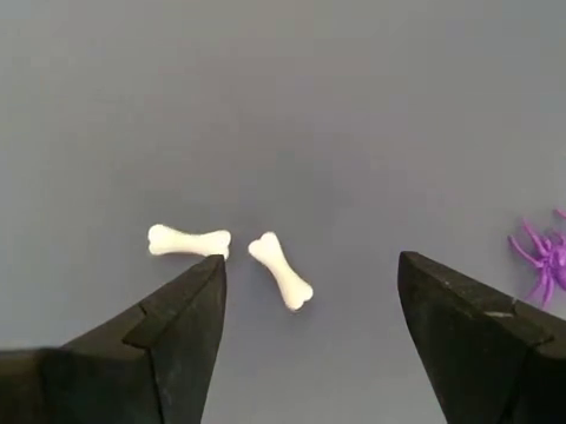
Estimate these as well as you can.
### To turn away from the purple spider located at (565, 269), should the wrist camera pan left or right?
left

### If a box is put right beside the small white bone located at (267, 252) on its left-hand side in the picture, is it horizontally closer to the purple spider located at (565, 269) than the small white bone located at (267, 252) is?
no

